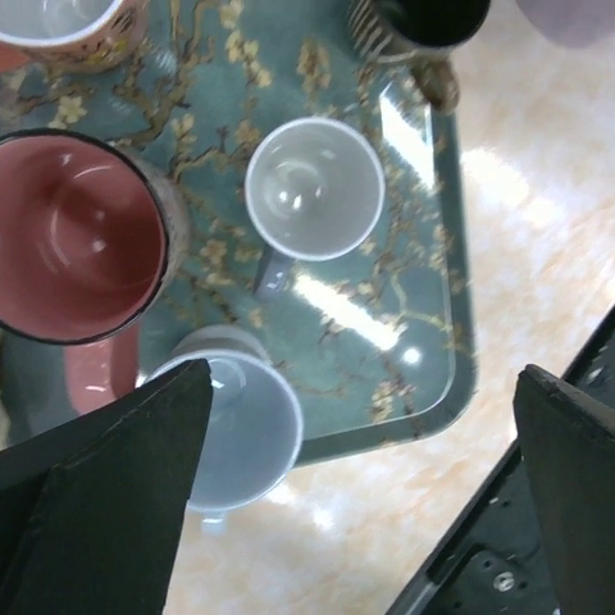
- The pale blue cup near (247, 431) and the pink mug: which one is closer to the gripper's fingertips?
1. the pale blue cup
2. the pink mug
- 1
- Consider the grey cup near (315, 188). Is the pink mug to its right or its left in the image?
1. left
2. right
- 1
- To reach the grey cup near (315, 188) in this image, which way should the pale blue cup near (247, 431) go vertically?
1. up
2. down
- 1
